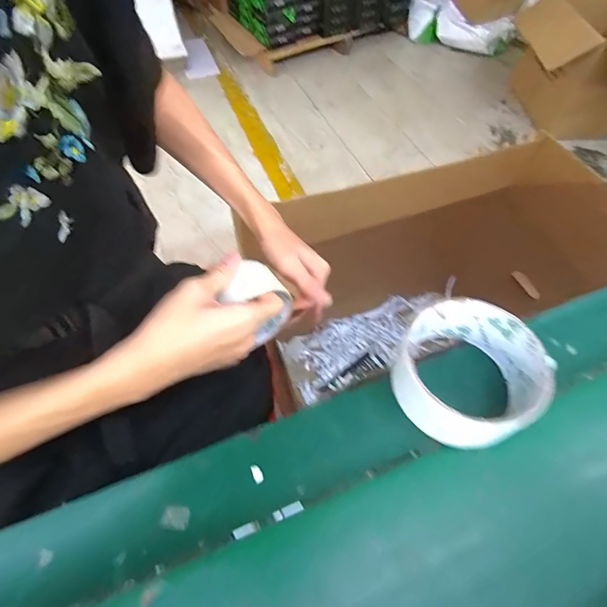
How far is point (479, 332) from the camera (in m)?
0.198
